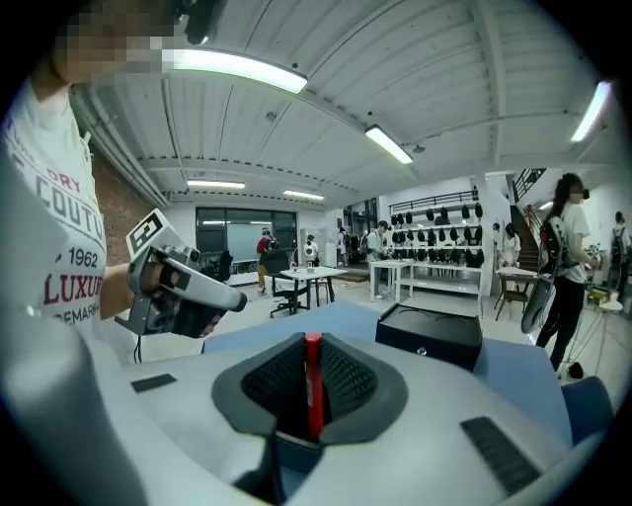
How far is the spot at pixel 452,224 away from the spot at pixel 281,218? Use meters.
Roughly 4.36 m
If I'm looking through this camera, how far away is the spot at pixel 430,230? Use meters.
Roughly 2.56 m
Which is at less depth: the spot at pixel 213,137 or the spot at pixel 224,171?
The spot at pixel 213,137
